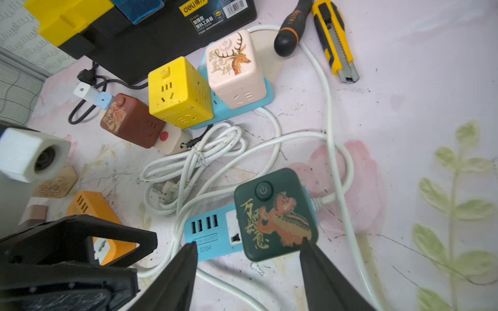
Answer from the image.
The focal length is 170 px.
Would you say the cream cube socket at (236, 78) is wider than 9 cm? Return a boolean.
Answer:
false
